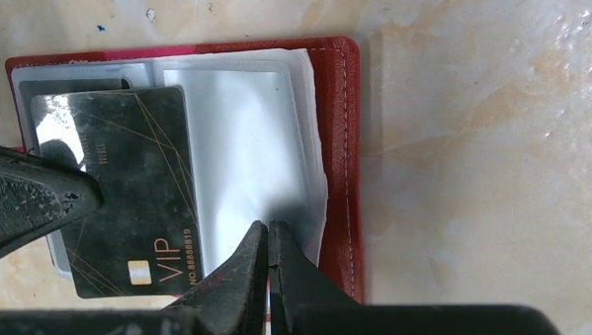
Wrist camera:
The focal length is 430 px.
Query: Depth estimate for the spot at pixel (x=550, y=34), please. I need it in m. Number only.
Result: 0.11
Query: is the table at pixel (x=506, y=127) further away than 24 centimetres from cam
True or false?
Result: false
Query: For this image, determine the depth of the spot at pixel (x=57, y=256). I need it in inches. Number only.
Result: 7
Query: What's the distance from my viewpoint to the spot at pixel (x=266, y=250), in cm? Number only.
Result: 12
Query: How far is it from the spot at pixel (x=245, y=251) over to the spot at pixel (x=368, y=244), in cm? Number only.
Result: 5
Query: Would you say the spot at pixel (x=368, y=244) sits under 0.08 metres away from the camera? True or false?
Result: false
